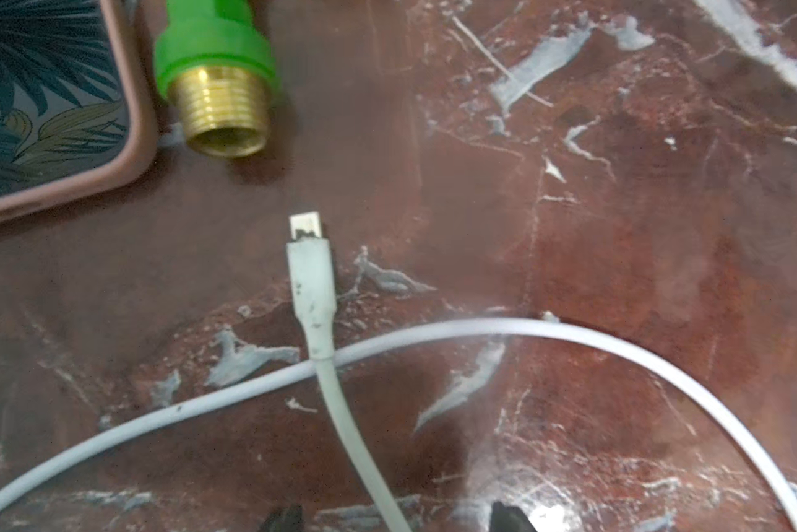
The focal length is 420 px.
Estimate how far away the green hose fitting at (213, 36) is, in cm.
8.9
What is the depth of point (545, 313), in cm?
11.7
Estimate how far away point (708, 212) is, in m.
0.12
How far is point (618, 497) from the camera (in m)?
0.12
